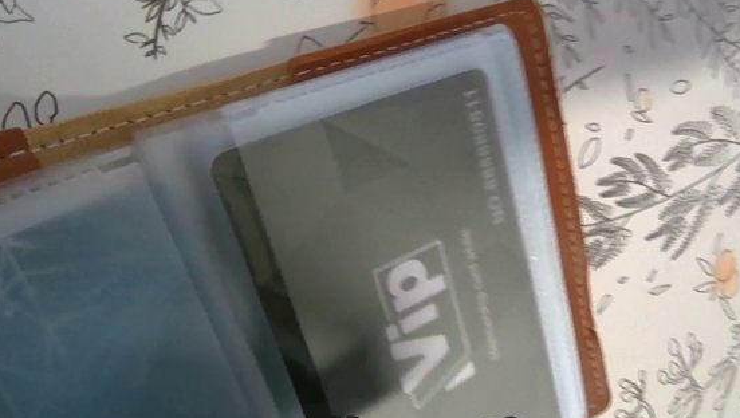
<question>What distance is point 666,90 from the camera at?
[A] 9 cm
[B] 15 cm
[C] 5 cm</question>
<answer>B</answer>
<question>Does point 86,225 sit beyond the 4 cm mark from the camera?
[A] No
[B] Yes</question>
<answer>B</answer>
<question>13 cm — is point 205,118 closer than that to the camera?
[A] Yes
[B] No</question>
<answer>A</answer>
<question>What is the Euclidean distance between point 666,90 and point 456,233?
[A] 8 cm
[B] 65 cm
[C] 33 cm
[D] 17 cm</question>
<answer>A</answer>
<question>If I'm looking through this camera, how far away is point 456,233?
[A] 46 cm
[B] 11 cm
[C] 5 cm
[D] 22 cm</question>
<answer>B</answer>
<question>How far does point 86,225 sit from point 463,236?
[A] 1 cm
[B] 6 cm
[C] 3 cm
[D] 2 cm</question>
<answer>B</answer>
